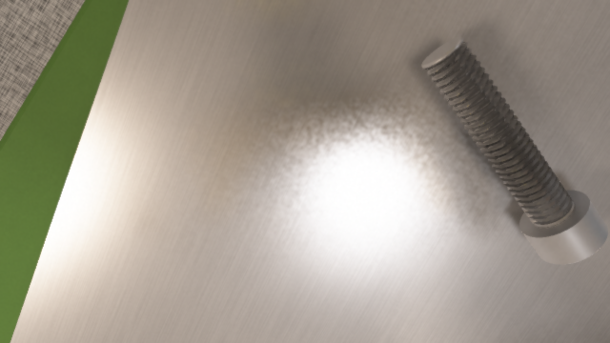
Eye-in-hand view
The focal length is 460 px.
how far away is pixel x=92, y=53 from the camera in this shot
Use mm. 102 mm
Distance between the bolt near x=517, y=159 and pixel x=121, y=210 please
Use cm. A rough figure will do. 9 cm
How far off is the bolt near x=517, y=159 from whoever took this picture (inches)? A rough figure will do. 4 in
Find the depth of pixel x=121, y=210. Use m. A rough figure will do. 0.11 m
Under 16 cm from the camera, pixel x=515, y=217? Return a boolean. true
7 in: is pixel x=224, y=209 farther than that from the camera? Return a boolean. false
